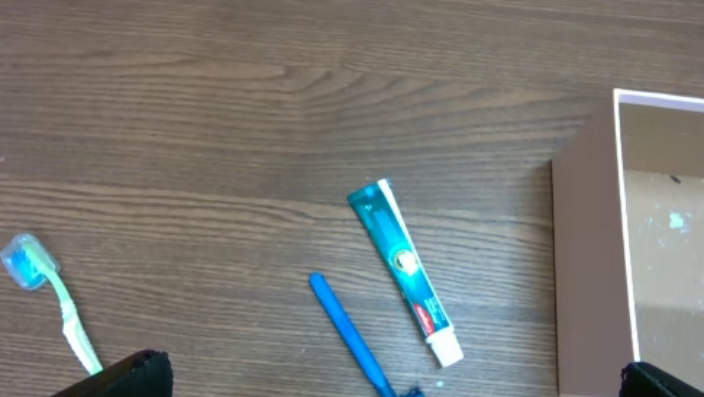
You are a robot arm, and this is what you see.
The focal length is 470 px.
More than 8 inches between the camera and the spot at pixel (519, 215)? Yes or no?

Yes

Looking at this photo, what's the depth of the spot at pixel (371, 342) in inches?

12.8 inches

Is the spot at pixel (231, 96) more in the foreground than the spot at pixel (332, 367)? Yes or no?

No

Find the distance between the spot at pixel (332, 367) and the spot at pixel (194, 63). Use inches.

10.7 inches

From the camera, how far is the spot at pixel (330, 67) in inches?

16.1 inches

